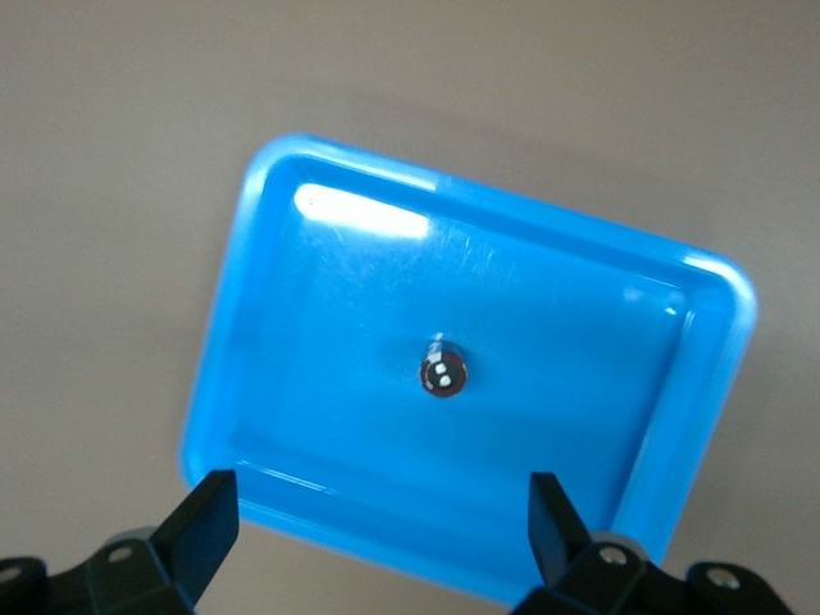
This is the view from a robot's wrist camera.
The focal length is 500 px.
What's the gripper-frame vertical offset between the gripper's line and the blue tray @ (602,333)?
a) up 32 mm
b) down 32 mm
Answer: a)
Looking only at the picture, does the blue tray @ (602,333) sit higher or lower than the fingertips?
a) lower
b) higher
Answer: b)
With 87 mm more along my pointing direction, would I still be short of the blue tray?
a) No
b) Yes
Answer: b)
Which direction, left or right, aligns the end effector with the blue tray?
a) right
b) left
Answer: a)
